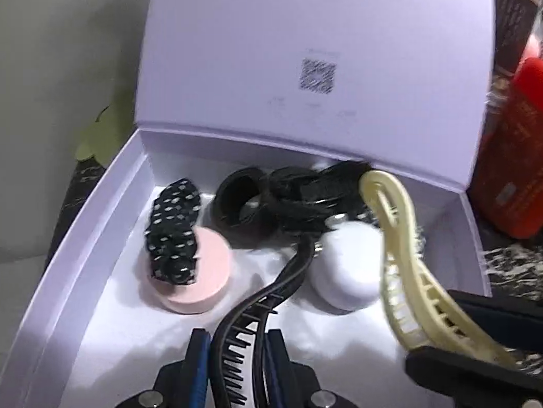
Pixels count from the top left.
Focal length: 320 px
Q: Suppose a detector swapped the horizontal pixel positions of the lid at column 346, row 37 and the black spotted scrunchie, with x growing rightward. Would the x-value it gives the lid be too large or too small?
A: too small
Q: Measuring distance in pixels from the image's bottom edge, which of the lid or the black spotted scrunchie is closer?
A: the black spotted scrunchie
Q: Tallying items from right to left across the image, does the black spotted scrunchie get tallied before the lid?
A: no
Q: If y coordinates were measured upward from the bottom edge of the photo, which of the lid or the black spotted scrunchie would have the larger y?
A: the lid
